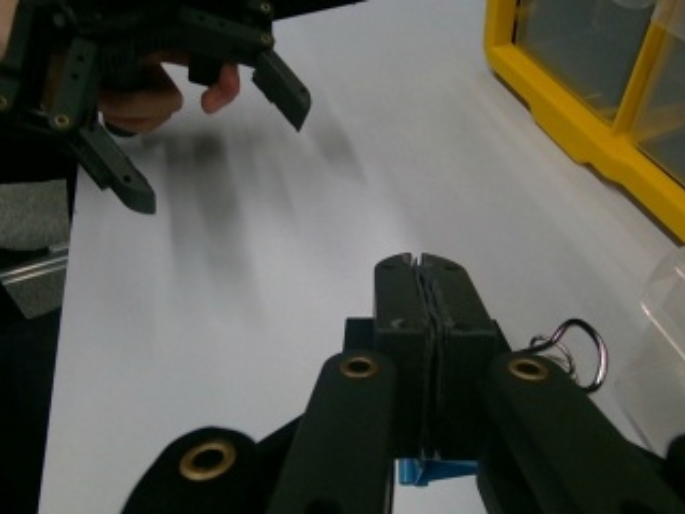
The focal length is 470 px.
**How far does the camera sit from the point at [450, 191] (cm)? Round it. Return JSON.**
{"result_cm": 28}

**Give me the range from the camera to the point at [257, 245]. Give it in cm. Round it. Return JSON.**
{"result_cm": 27}

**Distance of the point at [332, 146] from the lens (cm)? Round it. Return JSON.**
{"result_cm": 32}

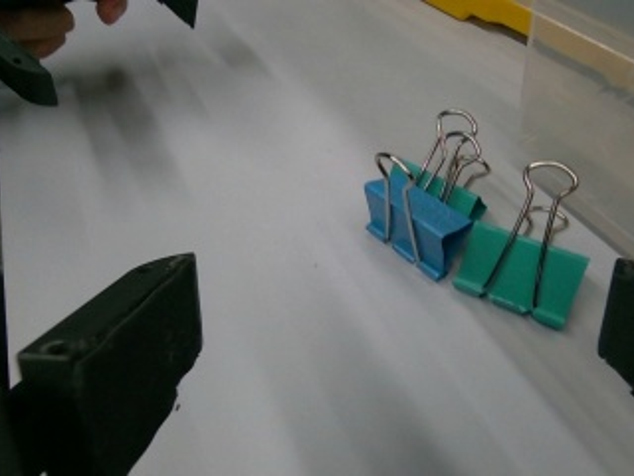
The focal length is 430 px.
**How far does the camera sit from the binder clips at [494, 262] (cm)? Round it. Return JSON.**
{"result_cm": 15}

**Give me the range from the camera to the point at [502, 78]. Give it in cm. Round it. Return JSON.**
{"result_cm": 24}

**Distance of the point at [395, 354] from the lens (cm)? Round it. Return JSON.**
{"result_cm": 16}

